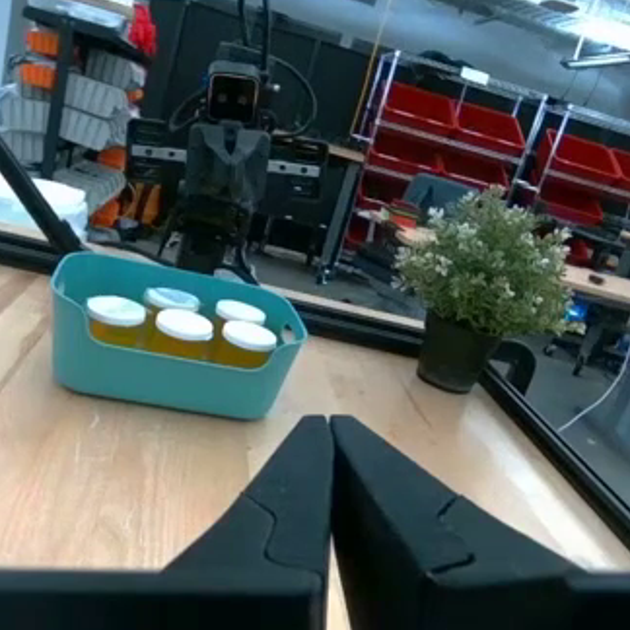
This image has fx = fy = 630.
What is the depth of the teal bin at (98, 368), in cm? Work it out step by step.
True size ≈ 18.4 cm
Opposite edges: (53, 316), (294, 358)
Size in the image = √((294 − 53)² + (358 − 316)²) = 245 px
Distance from the camera = focal length × true size ÷ size in the image = 630 × 18.4 ÷ 245 = 47.3 cm
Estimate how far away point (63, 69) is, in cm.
246.2
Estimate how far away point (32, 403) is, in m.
0.456
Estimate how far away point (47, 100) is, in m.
2.512
